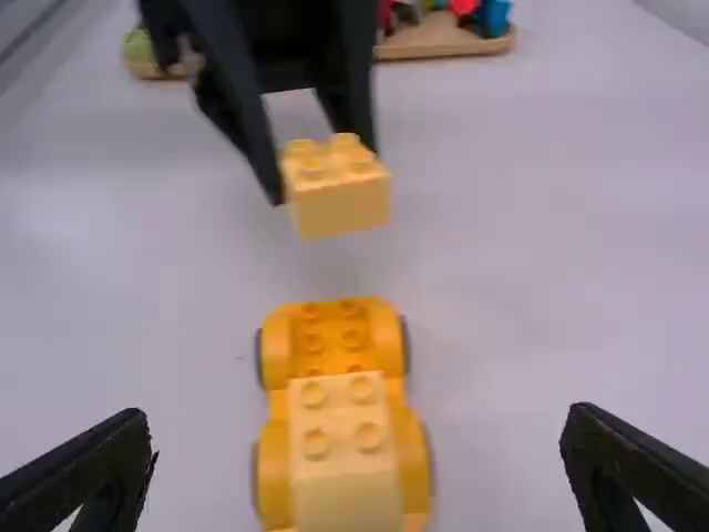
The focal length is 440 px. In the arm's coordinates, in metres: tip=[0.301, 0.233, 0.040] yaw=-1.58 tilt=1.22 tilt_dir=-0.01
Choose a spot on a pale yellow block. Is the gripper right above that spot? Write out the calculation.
Pale yellow block: pixel (346, 477)
Going straight down, the gripper lands at: (358, 493)
Error right in the image ≈ -0.003 m
Error up in the image ≈ 0.004 m
Image right, in the arm's axes = (cos(yaw), sin(yaw)) = (cos(-1.58), sin(-1.58)) = (-0.009, -1.000)
Image up, in the arm's axes = (-sin(yaw), cos(yaw)) = (1.000, -0.009)
Move = error right · image right + error up · image up = -0.003 · (-0.009, -1.000) + 0.004 · (1.000, -0.009) = (0.004, 0.003) m
New position = tip + move = (0.301, 0.233) + (0.004, 0.003) = (0.305, 0.236) m
Distance to move = √(0.004² + 0.003²) = 0.005 m
Lined up (within 0.02 m)? 0.005 < 0.02, so yes
